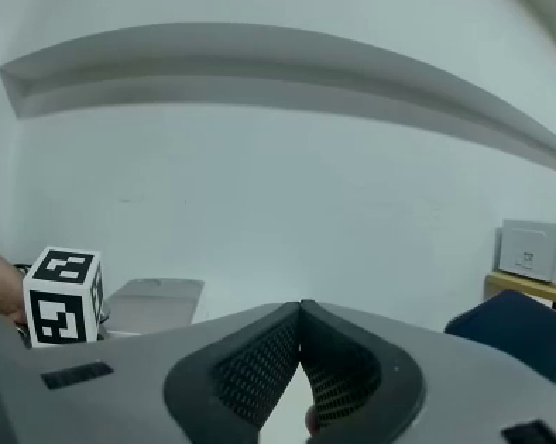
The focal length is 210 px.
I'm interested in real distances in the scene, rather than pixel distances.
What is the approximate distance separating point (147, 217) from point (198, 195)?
0.161 m

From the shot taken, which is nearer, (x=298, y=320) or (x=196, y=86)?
(x=298, y=320)

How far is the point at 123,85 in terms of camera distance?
50.3cm

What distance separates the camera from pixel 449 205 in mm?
655

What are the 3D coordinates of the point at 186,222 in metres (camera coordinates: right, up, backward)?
(-0.249, -0.003, -0.568)

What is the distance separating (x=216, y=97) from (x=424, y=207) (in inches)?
30.03

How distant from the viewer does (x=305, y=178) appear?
58.9 cm

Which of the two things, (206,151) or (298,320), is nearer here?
(298,320)

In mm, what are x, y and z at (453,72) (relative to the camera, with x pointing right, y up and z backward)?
(556, 468, -444)

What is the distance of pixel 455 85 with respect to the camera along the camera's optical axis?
1.629 feet

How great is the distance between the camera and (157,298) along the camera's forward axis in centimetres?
42.0

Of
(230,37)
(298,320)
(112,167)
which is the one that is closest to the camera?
(298,320)

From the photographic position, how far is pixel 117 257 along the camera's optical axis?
556mm

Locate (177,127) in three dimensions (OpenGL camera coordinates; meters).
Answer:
(-0.288, 0.258, -0.538)

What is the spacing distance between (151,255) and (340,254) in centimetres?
54.7

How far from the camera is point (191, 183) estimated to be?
559 millimetres

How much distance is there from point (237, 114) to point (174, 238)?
388mm

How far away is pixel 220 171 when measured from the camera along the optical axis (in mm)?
564

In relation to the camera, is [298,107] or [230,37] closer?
[230,37]

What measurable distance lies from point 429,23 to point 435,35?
0.057 m

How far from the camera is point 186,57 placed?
1.661 feet

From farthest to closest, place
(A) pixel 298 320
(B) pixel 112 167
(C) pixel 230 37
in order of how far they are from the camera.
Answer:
(B) pixel 112 167, (C) pixel 230 37, (A) pixel 298 320

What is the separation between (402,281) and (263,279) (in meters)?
0.475
